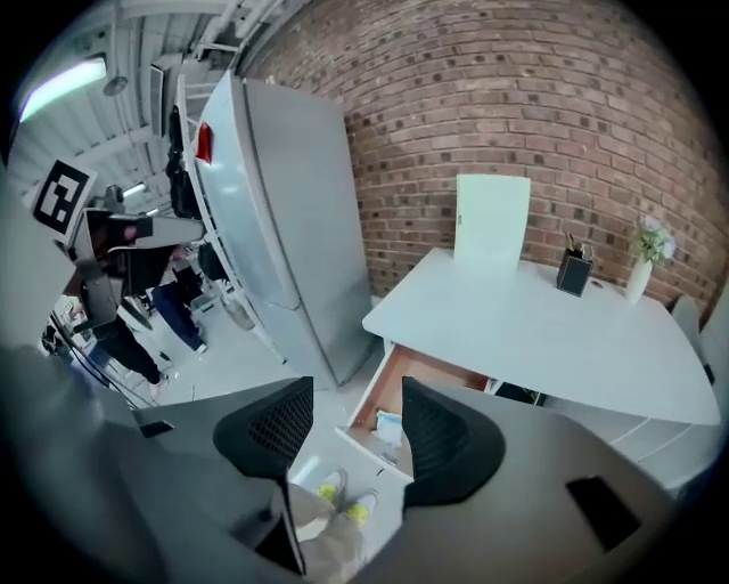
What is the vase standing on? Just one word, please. Desk
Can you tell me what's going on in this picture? A wide-angle view past two dark gripper fingers shows a room with a brick wall, a white desk, a tall fridge and a few people in the background on the left.
Please estimate how far the drawer at 379,392 lies from the spot at 352,244. about 670 mm
How far is the spot at 472,327 from me, looking through this camera? about 349 mm
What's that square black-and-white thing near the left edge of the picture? It's a printed marker tag with a blocky black-and-white pattern.
More than 300 mm between the camera and the drawer at 379,392? (yes/no) yes
